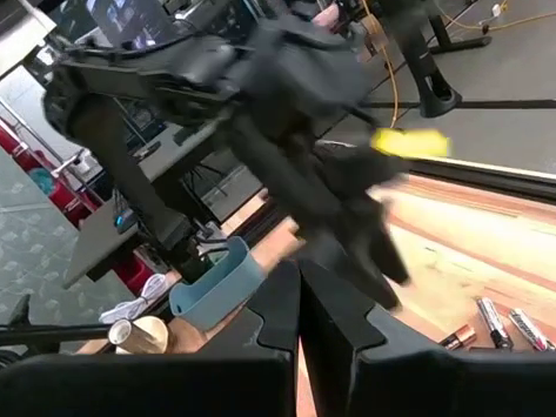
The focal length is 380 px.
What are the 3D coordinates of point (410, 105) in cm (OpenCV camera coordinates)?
(96.0, -74.9, 278.5)

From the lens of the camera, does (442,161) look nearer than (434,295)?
No

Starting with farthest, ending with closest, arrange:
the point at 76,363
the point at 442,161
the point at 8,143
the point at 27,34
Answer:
the point at 27,34
the point at 8,143
the point at 442,161
the point at 76,363

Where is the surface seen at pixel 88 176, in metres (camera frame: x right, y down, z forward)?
(-1.270, -0.213, 2.515)

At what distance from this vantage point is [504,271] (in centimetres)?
38.8

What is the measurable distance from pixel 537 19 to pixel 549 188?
9.814ft

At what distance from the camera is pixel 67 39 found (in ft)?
9.807

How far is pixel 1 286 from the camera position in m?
1.941

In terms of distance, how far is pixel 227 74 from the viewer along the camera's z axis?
303 millimetres

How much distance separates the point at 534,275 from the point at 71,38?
11.651ft

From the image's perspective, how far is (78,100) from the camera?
0.444 m

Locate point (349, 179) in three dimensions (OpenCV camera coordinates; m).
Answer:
(0.057, -0.023, 0.305)

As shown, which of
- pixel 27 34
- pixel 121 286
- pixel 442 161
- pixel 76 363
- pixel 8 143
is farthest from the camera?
pixel 27 34

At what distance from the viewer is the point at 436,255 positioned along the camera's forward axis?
0.456 meters

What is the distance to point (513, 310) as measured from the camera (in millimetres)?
341

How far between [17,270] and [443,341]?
2.226 metres

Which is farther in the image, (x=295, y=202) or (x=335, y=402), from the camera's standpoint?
(x=295, y=202)

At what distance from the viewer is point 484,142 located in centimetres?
200.0

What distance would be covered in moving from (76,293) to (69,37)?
6.980ft

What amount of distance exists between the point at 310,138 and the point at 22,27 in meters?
3.421

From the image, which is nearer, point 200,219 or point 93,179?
point 200,219

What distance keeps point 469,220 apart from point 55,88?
0.508 meters

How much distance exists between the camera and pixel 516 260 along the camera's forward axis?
1.281ft
